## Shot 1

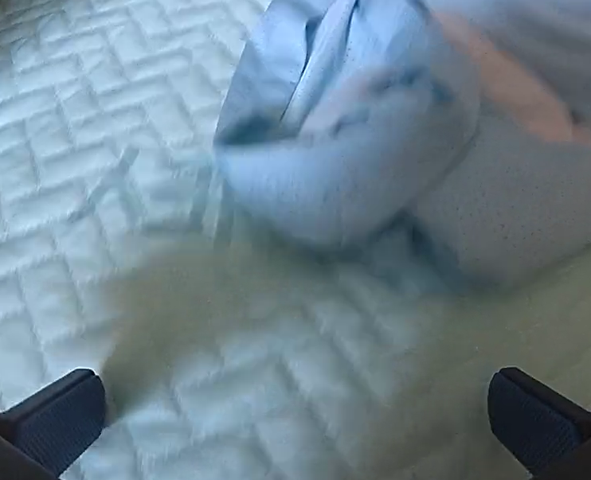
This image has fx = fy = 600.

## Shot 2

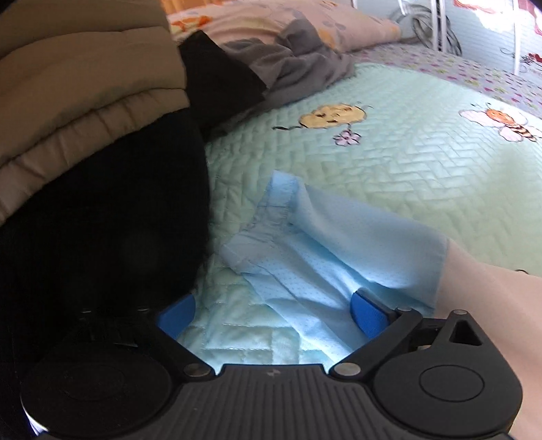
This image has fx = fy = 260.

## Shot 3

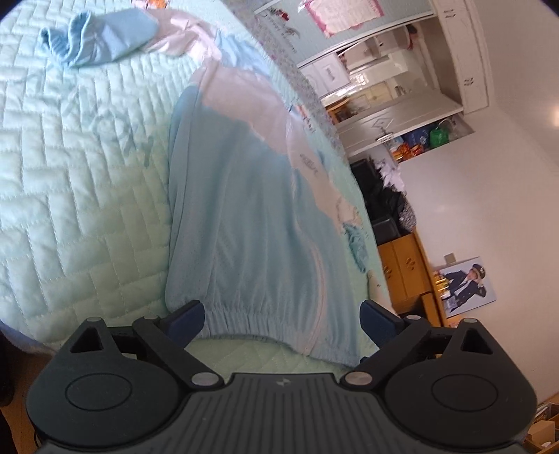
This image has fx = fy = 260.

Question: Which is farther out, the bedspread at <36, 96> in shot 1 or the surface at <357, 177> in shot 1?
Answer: bedspread at <36, 96> in shot 1

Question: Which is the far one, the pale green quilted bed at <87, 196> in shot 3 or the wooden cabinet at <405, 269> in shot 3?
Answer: wooden cabinet

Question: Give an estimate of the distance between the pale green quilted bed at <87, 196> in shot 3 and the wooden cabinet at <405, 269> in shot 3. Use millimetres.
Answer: 1638

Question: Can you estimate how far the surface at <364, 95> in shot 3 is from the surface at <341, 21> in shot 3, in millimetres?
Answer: 3073

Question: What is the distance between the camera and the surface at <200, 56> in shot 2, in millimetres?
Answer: 326

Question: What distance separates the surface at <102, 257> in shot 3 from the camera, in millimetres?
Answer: 122

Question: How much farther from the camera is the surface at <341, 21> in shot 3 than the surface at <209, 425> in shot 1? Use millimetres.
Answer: 1550

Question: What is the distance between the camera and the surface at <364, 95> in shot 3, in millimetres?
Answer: 4443

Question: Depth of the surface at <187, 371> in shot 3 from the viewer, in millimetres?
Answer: 63

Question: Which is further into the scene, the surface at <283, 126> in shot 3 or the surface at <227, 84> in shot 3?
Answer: surface at <283, 126> in shot 3

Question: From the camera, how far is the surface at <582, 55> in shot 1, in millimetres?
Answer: 245

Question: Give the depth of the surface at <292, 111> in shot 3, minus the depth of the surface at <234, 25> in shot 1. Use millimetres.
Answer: 397

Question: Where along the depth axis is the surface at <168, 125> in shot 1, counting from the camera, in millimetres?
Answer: 233

